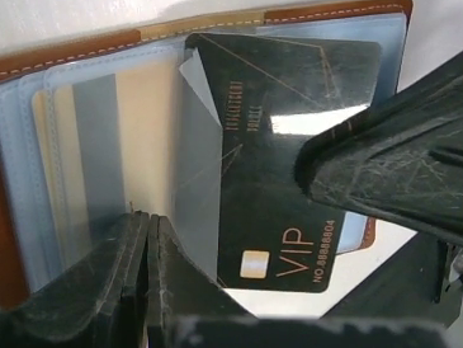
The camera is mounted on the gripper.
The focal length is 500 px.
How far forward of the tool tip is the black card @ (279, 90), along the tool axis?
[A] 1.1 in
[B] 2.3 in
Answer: A
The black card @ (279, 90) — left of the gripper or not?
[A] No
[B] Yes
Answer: A
